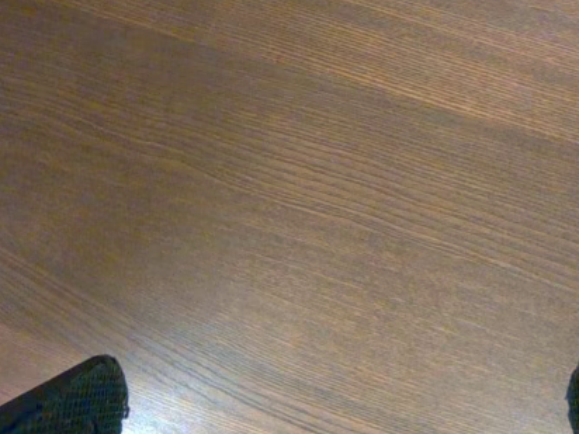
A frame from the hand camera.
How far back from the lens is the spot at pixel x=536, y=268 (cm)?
about 31.1 cm
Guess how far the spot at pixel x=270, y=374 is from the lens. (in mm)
about 364 mm
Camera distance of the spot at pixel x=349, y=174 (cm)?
about 35.0 cm
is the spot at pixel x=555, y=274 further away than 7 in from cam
yes
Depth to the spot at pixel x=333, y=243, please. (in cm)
about 35.2 cm
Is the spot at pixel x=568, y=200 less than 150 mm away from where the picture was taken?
no
